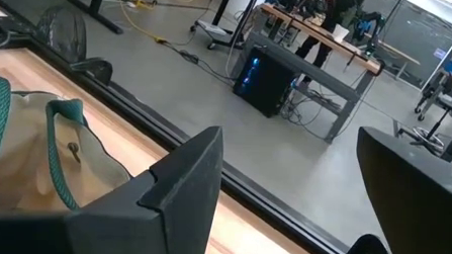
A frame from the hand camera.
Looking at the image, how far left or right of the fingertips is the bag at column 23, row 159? Left 223 millimeters.
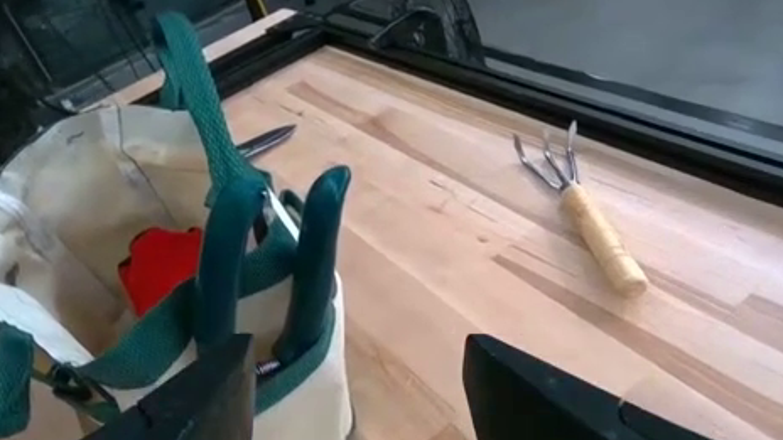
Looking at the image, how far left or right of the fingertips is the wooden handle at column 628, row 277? Right 154 millimeters.
